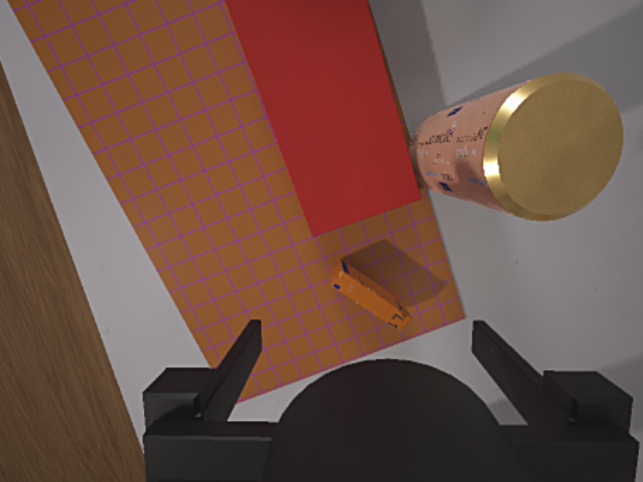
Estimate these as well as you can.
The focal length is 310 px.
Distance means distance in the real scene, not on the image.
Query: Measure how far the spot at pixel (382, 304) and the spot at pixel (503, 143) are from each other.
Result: Approximately 15.6 cm.
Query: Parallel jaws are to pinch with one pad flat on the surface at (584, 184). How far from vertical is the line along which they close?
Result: Approximately 0°.
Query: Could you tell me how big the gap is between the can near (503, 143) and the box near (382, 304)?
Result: Approximately 9.2 cm.
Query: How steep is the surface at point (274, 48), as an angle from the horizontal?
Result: Approximately 0°.
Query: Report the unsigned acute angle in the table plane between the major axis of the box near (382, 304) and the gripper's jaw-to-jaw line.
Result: Approximately 37°.
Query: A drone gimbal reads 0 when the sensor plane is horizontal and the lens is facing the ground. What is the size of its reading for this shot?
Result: Approximately 16°.
